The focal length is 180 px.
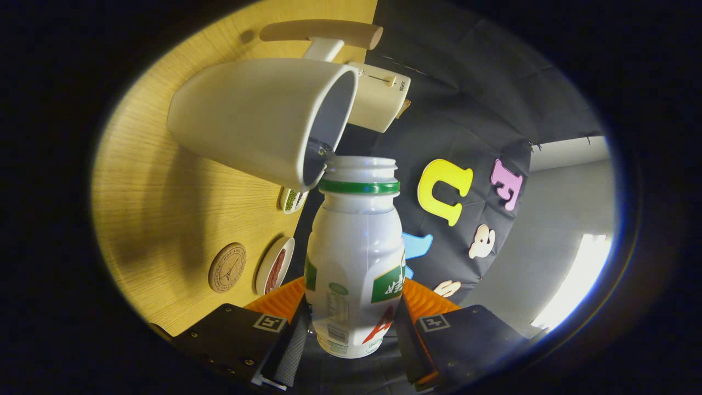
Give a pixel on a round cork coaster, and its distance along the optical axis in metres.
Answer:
(227, 267), 0.192 metres

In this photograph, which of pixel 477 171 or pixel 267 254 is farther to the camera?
pixel 477 171

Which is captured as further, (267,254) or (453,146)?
(453,146)

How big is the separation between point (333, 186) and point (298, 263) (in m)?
0.817

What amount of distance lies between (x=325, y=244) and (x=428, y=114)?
1035 mm

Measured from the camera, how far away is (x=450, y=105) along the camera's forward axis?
33.15 inches

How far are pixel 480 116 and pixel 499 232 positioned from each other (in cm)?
94.7

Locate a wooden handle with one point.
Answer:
(322, 32)

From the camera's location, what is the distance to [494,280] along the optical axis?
93.2 cm

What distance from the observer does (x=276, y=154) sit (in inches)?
2.70

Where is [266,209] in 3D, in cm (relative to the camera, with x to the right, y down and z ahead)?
(-17.4, 1.0, 32.4)

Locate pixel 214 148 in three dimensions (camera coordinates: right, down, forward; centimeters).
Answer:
(-8.2, -3.7, 7.5)

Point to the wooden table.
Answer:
(153,181)

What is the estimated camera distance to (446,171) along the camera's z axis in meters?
0.848

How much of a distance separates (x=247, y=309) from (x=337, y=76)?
135mm

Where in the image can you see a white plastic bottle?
[354, 258]

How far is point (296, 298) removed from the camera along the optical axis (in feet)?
0.315

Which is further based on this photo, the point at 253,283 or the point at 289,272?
the point at 289,272

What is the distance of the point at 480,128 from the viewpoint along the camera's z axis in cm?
88.5

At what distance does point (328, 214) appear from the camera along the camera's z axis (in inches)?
3.20

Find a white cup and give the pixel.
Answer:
[258,118]

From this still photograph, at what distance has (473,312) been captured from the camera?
0.201 ft
